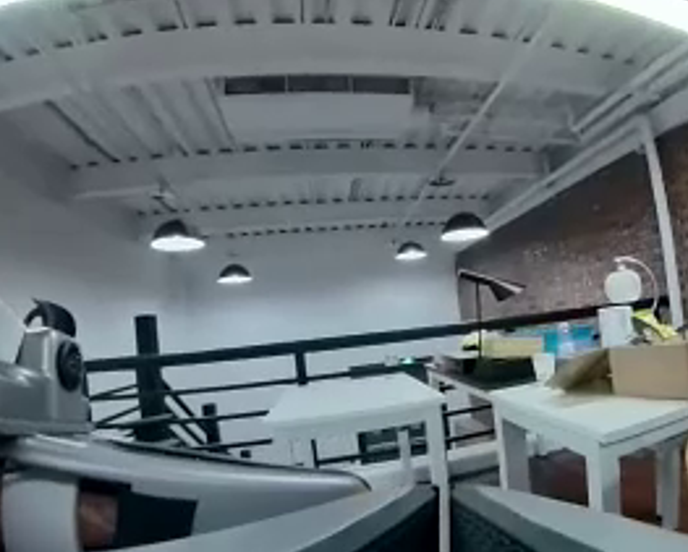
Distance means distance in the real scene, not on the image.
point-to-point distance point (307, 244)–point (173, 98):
2.9m
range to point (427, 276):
5.7m
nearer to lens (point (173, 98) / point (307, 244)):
point (173, 98)
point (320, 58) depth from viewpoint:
2.4m
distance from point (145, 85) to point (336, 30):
1.6m
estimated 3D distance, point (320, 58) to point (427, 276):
3.9m
